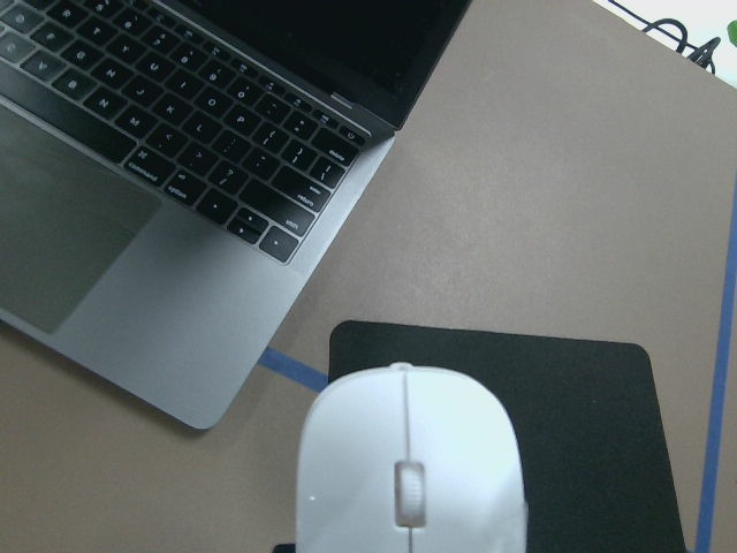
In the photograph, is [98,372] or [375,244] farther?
[375,244]

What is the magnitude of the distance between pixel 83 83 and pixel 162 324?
0.472 feet

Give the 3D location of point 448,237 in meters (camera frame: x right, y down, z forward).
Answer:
(0.050, -0.025, 0.332)

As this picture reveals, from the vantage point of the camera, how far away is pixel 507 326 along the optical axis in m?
0.321

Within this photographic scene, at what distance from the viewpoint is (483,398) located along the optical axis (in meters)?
0.127

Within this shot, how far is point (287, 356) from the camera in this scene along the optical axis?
27.8 cm

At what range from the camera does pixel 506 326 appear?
12.65 inches

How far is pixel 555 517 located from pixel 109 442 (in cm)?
22.9

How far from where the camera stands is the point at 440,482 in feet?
0.380

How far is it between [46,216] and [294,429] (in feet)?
0.527

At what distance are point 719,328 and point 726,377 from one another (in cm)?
3.4

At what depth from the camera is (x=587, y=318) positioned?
0.340 metres

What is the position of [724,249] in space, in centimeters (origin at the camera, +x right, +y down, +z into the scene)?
(26.7, -2.2, 39.9)

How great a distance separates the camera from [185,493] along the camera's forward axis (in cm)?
24.2

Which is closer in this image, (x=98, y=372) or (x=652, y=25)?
(x=98, y=372)

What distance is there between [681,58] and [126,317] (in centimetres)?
49.0

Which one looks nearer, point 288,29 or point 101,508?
point 101,508

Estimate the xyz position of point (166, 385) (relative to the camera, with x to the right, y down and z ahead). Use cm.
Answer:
(-9.5, 5.0, 25.1)

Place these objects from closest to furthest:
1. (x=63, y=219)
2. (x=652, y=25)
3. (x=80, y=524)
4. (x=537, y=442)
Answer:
(x=80, y=524) < (x=63, y=219) < (x=537, y=442) < (x=652, y=25)

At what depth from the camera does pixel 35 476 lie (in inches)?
8.98

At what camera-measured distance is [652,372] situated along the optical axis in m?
0.339

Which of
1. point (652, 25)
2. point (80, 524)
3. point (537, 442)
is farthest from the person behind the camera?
point (652, 25)

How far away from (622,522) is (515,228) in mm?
182
